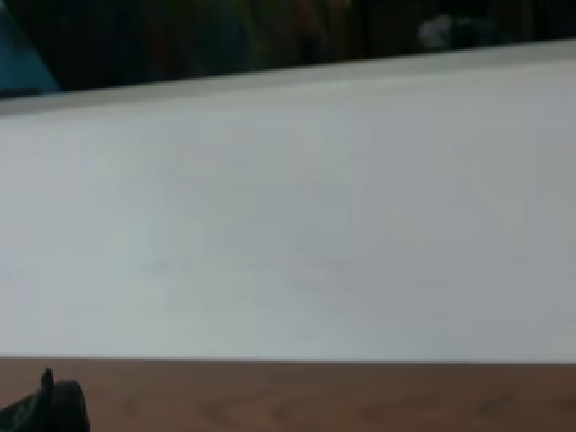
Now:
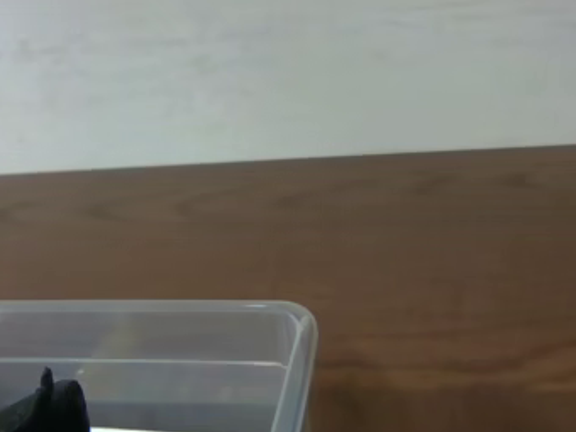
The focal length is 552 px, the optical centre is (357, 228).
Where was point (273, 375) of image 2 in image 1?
out of view
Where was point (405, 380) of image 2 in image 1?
out of view
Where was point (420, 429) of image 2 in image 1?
out of view
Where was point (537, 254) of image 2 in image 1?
out of view
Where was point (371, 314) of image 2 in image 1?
out of view
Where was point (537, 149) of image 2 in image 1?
out of view
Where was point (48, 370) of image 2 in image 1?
out of view
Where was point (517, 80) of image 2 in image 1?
[571, 311]
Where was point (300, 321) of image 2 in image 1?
out of view
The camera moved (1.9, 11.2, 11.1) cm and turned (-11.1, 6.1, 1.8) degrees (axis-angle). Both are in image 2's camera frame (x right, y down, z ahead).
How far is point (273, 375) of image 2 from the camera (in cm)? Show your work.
Match in image 1: out of view, so can't triangulate
Depth by eye ≈ 25.8 cm
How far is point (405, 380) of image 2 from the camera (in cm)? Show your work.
Match in image 1: out of view, so can't triangulate
Depth by eye ≈ 33.1 cm
